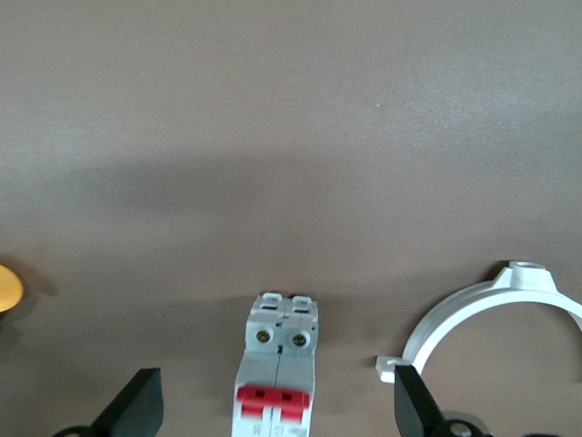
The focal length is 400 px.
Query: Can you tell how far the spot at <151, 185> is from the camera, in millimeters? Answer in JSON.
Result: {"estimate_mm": 228}
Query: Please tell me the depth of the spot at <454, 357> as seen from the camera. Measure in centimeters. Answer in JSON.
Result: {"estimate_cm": 23.5}
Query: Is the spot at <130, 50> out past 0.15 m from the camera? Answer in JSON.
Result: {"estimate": true}
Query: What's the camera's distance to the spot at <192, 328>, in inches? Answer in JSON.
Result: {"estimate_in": 9.5}
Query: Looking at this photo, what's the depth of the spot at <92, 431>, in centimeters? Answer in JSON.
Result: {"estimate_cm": 10.7}
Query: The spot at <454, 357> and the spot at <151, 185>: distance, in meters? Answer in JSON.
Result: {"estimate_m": 0.207}
